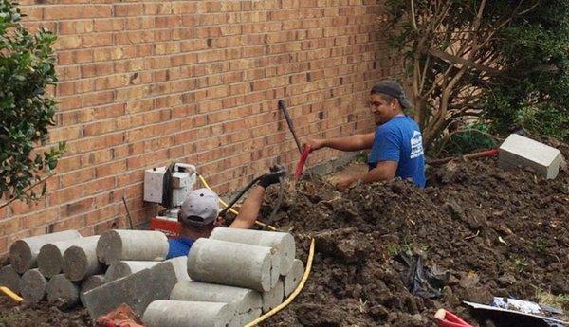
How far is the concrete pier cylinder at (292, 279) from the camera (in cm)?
661.7
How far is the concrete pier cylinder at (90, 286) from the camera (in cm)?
625.8
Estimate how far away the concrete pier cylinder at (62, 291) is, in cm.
628.5
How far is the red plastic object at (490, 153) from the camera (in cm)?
1172.7
